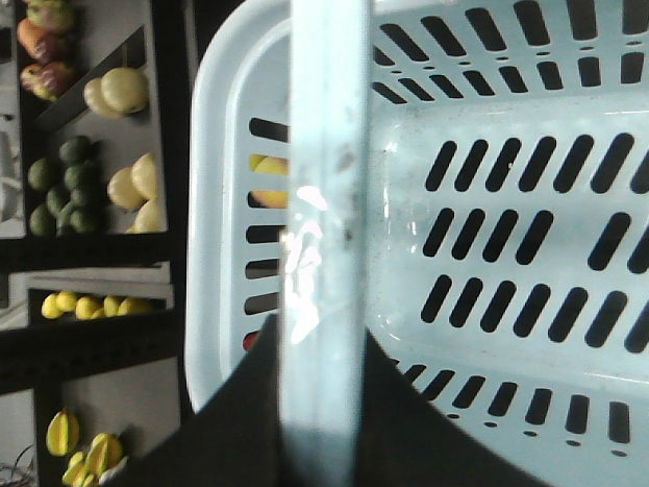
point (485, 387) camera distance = 0.293 m
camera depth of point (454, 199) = 0.314 m
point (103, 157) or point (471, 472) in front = point (471, 472)
